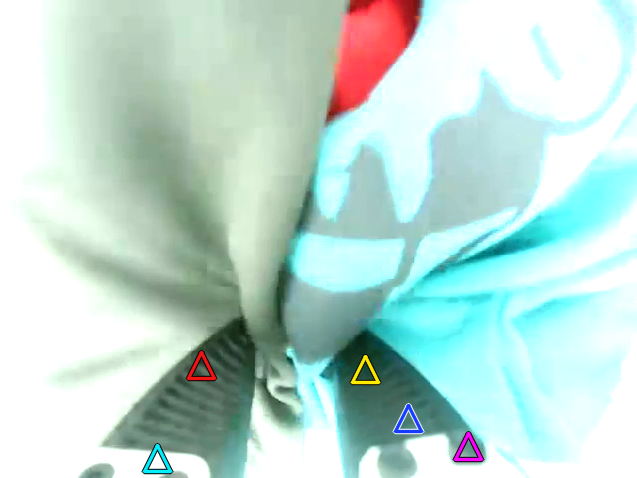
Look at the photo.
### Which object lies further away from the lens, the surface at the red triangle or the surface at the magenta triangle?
The surface at the red triangle.

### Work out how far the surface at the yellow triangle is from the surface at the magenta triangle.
Approximately 3.3 centimeters.

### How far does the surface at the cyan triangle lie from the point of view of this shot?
Approximately 7.6 centimeters.

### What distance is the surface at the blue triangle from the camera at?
Approximately 8.8 centimeters.

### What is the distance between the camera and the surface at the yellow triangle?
Approximately 10.6 centimeters.

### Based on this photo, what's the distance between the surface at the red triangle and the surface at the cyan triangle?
Approximately 2.8 centimeters.

